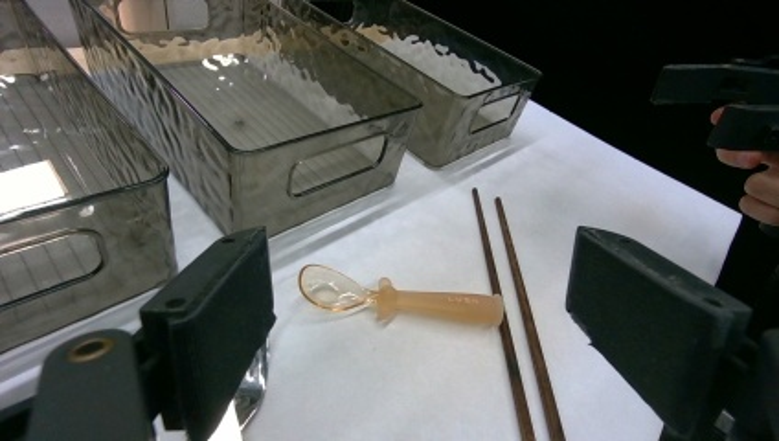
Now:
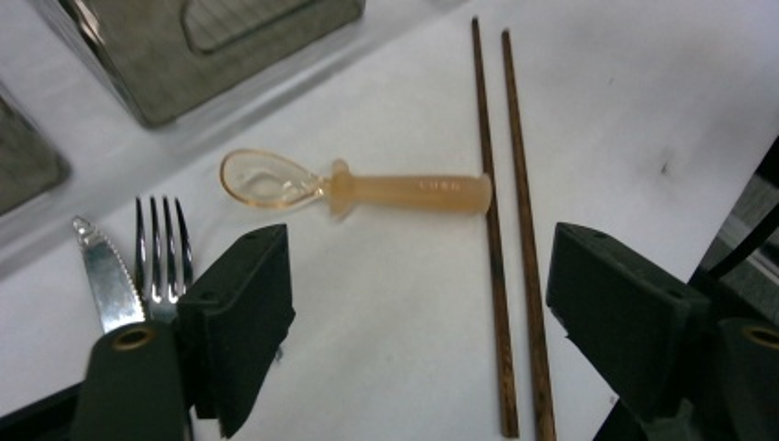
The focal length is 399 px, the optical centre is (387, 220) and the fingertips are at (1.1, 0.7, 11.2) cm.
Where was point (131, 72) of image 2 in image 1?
[246, 203]
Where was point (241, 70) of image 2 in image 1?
[310, 212]
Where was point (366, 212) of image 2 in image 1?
[404, 320]
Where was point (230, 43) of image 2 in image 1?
[312, 191]
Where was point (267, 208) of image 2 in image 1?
[329, 311]
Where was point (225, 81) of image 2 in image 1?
[298, 219]
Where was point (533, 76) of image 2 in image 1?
[522, 229]
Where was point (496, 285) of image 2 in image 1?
[514, 384]
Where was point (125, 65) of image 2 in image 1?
[247, 197]
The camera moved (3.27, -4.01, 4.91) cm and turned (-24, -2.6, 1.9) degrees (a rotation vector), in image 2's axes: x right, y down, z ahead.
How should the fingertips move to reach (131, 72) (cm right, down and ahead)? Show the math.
In image 1: (246, 203)
Lens distortion: small
With the camera's turn undone = (246, 203) rotated by (24, 2.6, -1.9) degrees = (248, 29)
Parallax in x = 248 - 131 = 117 px
Pixels from centre = 248 - 387 = -139 px
Depth = (focal length × move right - pixels from centre × move ahead) / parallax = (399 × 3.27 - (-139) × 4.91) / 117 = (1304.73 - (-682.49)) / 117 = 1987.22 / 117 = 17.0 cm
Right of the camera ≈ -11.1 cm
Down from the camera ≈ -6.3 cm
Offset = (right, down, depth) - fingertips = (-11.1, -6.3, 17.0) - (1.1, 0.7, 11.2) = (-12.2, -7.0, 5.8) cm
Would the fingertips close on that exact spot? no
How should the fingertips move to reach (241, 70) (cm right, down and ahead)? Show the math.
In image 1: (310, 212)
Lens distortion: small
With the camera's turn undone = (310, 212) rotated by (24, 2.6, -1.9) degrees = (319, 36)
Parallax in x = 319 - 241 = 78 px
Pixels from centre = 319 - 387 = -68 px
Depth = (focal length × move right - pixels from centre × move ahead) / parallax = (399 × 3.27 - (-68) × 4.91) / 78 = (1304.73 - (-333.88)) / 78 = 1638.61 / 78 = 21.0 cm
Right of the camera = (x - centre x) × depth / focal length = (241 - 387) × 21.0 / 399 = -7.7 cm
Down from the camera = (y - centre y) × depth / focal length = (70 - 220) × 21.0 / 399 = -7.9 cm
Offset = (right, down, depth) - fingertips = (-7.7, -7.9, 21.0) - (1.1, 0.7, 11.2) = (-8.8, -8.6, 9.8) cm
Would the fingertips close on that exact spot? no
